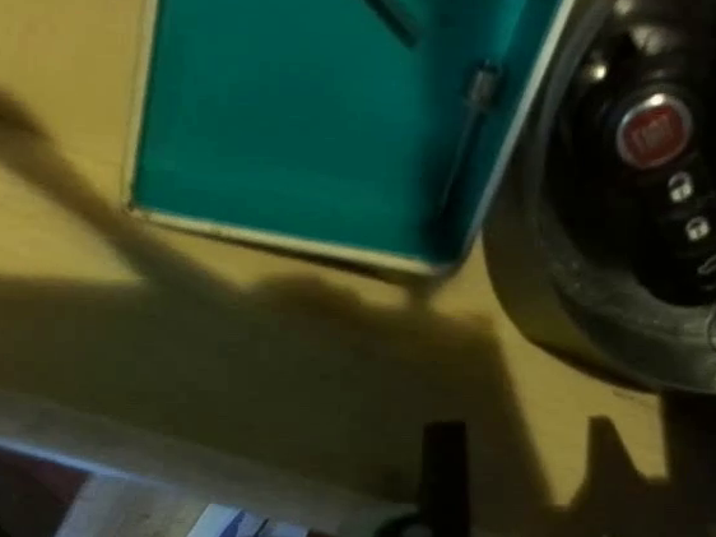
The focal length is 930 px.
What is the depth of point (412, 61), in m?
0.179
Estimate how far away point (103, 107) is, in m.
0.182
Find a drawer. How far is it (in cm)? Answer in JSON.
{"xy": [10, 347], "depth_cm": 14.5}
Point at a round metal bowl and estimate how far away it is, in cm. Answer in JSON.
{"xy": [577, 294], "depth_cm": 21.7}
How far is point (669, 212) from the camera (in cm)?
19.8
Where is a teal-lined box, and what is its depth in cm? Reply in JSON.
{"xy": [291, 102], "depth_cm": 17.9}
